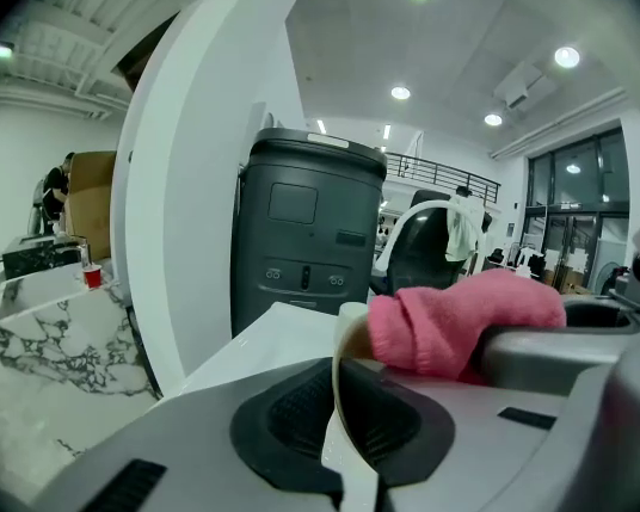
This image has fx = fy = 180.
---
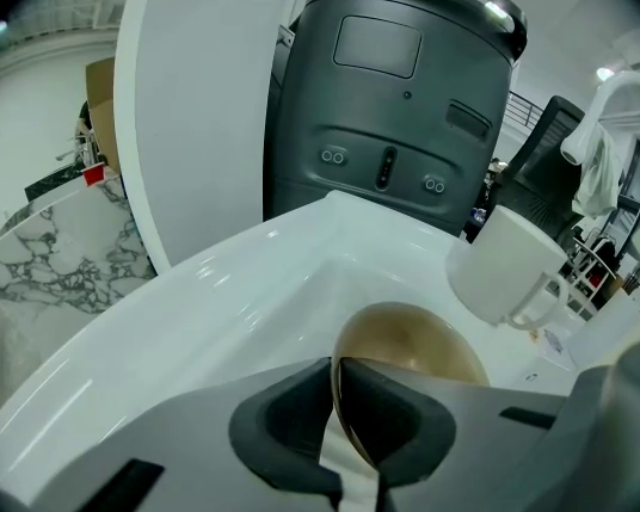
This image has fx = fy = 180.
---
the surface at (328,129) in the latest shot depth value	34 cm.
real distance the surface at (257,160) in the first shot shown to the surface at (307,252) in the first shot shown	37 cm.
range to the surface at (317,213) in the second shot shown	22 cm.
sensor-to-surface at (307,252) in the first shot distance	63 cm.
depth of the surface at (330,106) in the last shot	32 cm.
